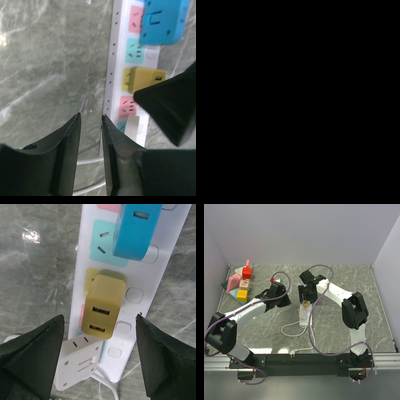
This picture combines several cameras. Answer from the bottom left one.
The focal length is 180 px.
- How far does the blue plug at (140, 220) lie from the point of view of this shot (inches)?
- 3.2 in
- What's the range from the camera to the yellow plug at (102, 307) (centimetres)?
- 12.8 cm
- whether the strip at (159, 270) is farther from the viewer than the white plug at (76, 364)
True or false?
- false
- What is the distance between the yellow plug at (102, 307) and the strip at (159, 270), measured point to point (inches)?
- 2.5 in
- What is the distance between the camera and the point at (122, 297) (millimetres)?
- 136 mm
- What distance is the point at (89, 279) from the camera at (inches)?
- 6.7 in
